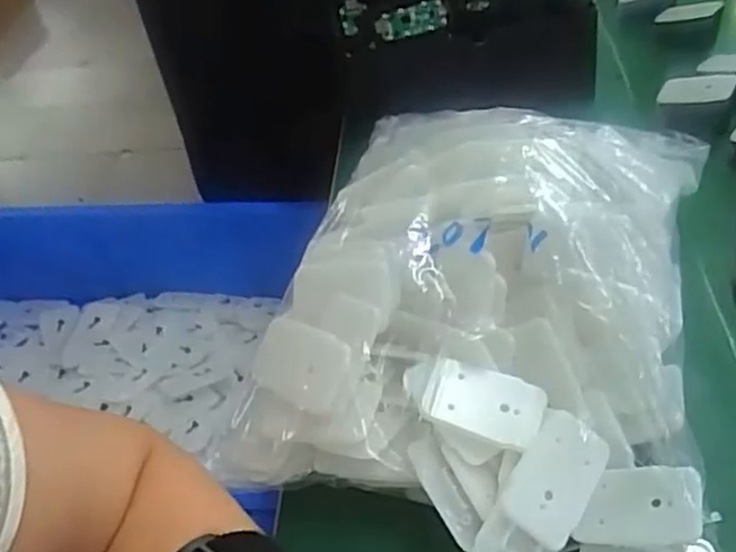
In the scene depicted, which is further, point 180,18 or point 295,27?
point 180,18

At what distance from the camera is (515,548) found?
350mm

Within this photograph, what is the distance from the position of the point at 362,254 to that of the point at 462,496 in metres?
0.155

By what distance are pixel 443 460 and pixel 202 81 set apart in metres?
0.560

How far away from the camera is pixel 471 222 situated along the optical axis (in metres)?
0.419

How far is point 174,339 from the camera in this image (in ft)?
2.648

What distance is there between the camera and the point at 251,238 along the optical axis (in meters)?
0.846

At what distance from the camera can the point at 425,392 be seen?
0.388 metres

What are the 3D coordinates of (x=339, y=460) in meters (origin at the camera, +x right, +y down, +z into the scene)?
(-0.015, 0.104, 0.394)

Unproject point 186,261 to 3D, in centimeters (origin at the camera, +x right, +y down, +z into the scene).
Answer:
(-21.1, -1.5, 88.4)

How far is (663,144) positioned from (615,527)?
0.313 metres

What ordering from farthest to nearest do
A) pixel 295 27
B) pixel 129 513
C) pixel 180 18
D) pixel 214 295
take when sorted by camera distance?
1. pixel 214 295
2. pixel 180 18
3. pixel 295 27
4. pixel 129 513

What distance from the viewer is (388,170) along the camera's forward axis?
1.575 ft

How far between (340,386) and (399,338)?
55 mm

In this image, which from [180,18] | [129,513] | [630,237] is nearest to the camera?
[129,513]

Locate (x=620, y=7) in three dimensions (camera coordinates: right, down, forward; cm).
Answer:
(29.9, -31.6, 81.6)

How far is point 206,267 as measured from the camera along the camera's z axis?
88.5 cm

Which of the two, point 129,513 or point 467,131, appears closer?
point 129,513

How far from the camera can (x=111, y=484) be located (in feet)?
1.109

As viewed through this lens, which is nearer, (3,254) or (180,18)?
(180,18)

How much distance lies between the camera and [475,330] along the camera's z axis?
39.2 cm

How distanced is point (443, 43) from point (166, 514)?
47.1 cm

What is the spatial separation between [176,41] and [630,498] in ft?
2.205
